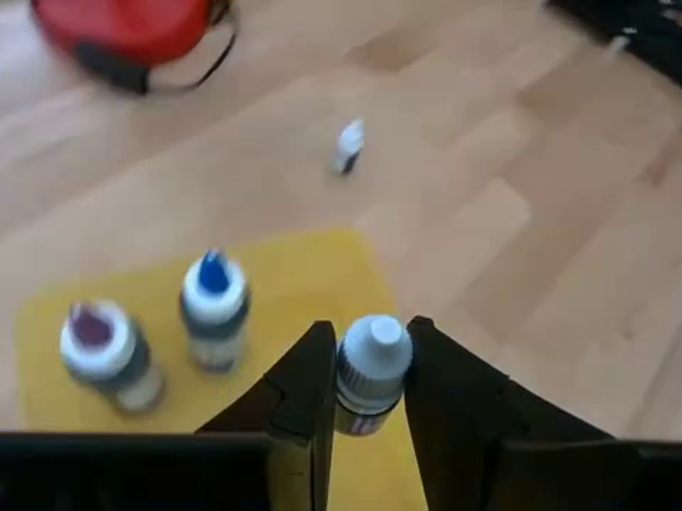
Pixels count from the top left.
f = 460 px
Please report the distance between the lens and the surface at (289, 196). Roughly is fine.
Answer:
Around 0.36 m.
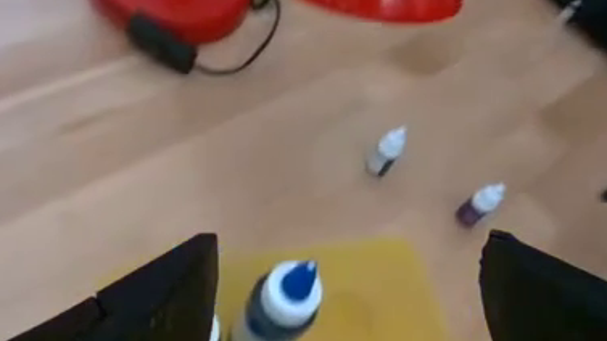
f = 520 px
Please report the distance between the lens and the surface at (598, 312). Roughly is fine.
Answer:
Around 0.07 m.
